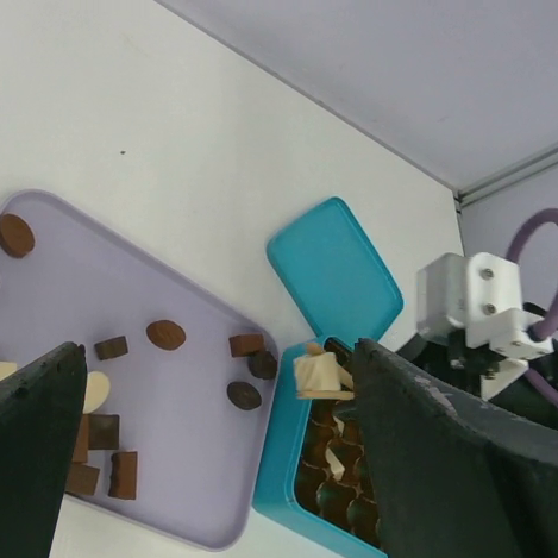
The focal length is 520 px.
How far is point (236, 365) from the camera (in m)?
0.514
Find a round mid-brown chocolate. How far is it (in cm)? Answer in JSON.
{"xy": [14, 237], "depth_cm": 40.5}
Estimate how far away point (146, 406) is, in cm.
44.2
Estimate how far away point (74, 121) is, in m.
0.495
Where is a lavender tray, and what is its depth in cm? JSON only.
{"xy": [85, 292], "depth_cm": 44.1}
